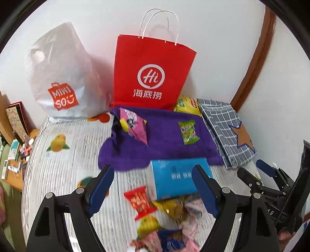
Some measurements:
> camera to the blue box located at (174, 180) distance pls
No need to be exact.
The range from the camera to the blue box located at (174, 180) is 24 cm.
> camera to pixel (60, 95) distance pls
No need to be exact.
The range from the camera to pixel (60, 95) is 26 cm.
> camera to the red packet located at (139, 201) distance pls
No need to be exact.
The range from the camera to the red packet located at (139, 201) is 22 cm.
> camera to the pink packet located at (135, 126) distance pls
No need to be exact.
The range from the camera to the pink packet located at (135, 126) is 32 cm.
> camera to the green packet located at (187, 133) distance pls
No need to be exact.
The range from the camera to the green packet located at (187, 133) is 38 cm.
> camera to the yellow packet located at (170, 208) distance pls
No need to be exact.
The range from the camera to the yellow packet located at (170, 208) is 21 cm.
